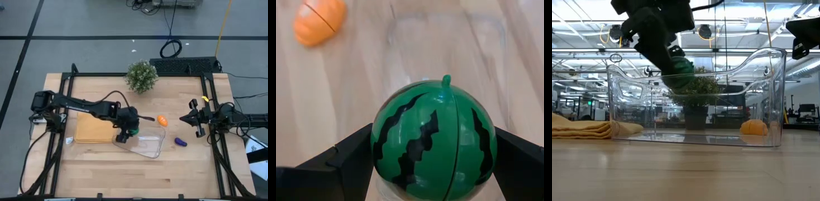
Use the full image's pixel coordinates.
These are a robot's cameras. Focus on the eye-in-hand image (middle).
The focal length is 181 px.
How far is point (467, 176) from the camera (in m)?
0.074
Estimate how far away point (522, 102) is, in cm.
21.3
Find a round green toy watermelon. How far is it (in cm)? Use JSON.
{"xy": [433, 139], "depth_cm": 7.2}
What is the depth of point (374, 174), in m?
0.205
